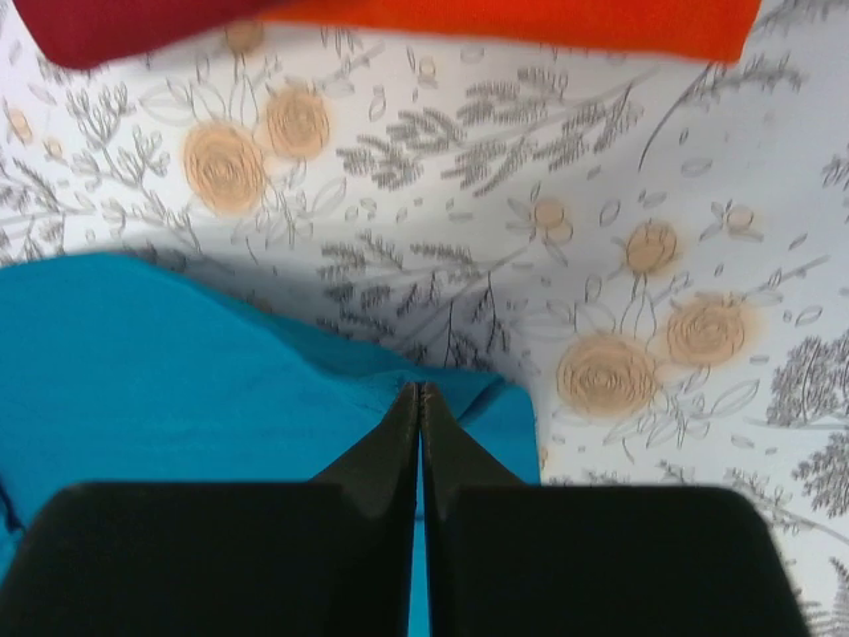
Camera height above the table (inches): 7.8
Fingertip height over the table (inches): 2.9
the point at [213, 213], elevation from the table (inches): 0.0
